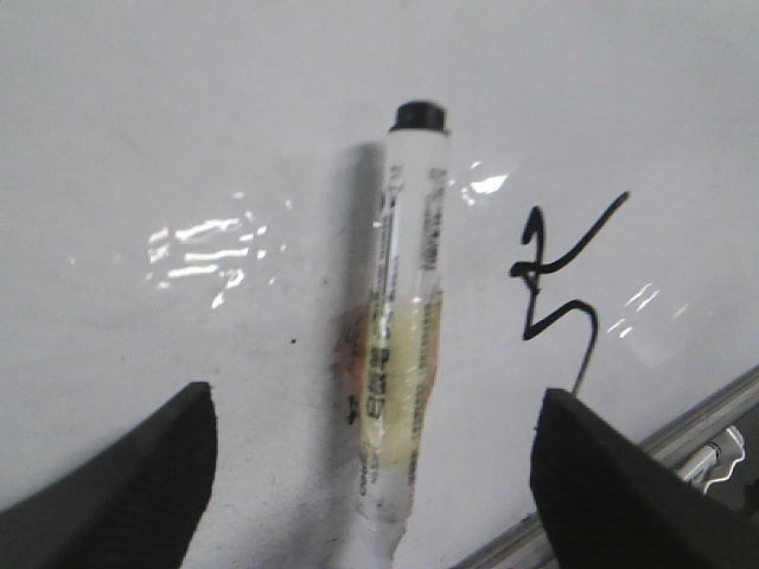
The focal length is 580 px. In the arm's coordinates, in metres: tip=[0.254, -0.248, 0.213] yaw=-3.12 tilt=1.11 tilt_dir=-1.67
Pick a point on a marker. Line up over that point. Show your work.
Marker: pixel (407, 295)
Spot straight below the gripper: (310, 537)
Gap right in the image ≈ 0.008 m
Gap up in the image ≈ 0.038 m
Image right, in the arm's axes = (cos(yaw), sin(yaw)) = (cos(-3.12), sin(-3.12)) = (-1.000, -0.022)
Image up, in the arm's axes = (-sin(yaw), cos(yaw)) = (0.022, -1.000)
Move = gap right × image right + gap up × image up = 0.008 × (-1.000, -0.022) + 0.038 × (0.022, -1.000) = (-0.007, -0.038) m
New position = tip + move = (0.254, -0.248) + (-0.007, -0.038) = (0.247, -0.286) m
Distance to move = √((-0.007)² + (-0.038)²) = 0.039 m
Lined up to begin with (within 0.02 m)? 0.039 ≥ 0.02, so no
